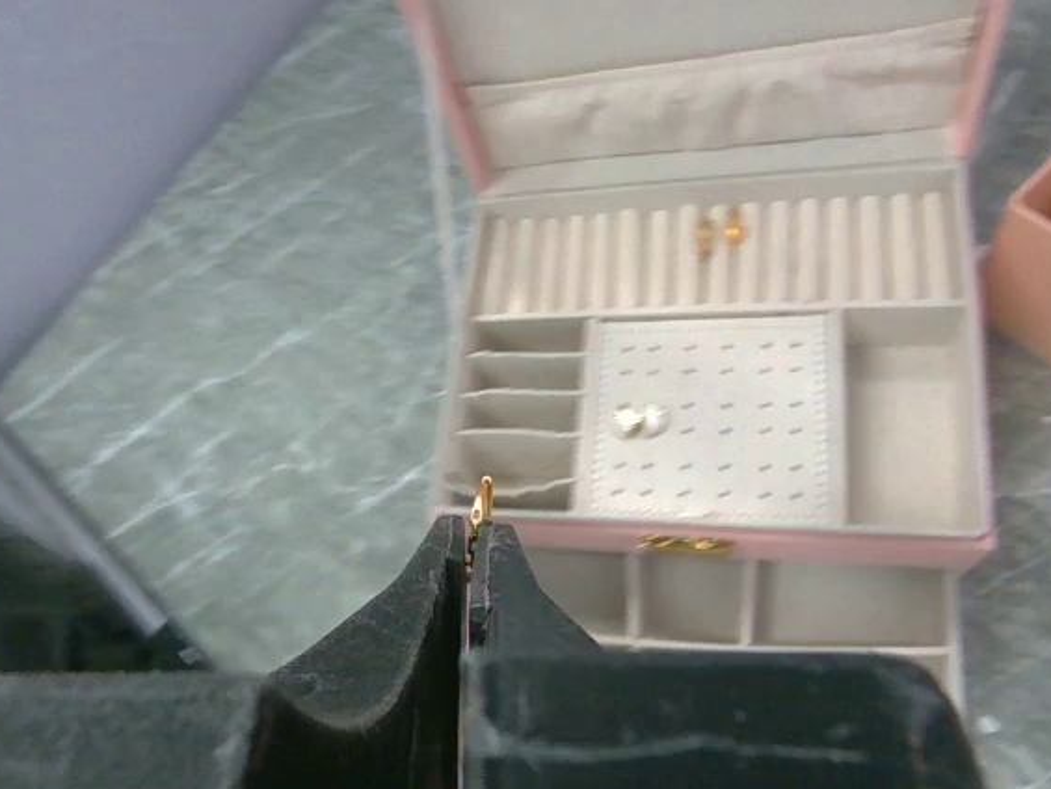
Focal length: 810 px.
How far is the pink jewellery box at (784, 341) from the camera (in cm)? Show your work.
Actual size ~ 22.6 cm
Opposite edges: (458, 341), (981, 341)
Size in pixels = 981 - 458 = 523 px
Distance from the camera = focal length * actual size / size in pixels = 810 * 22.6 / 523 = 35.0 cm
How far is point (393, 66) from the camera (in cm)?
58.4
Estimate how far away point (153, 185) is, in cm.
61.2
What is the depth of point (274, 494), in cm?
49.1
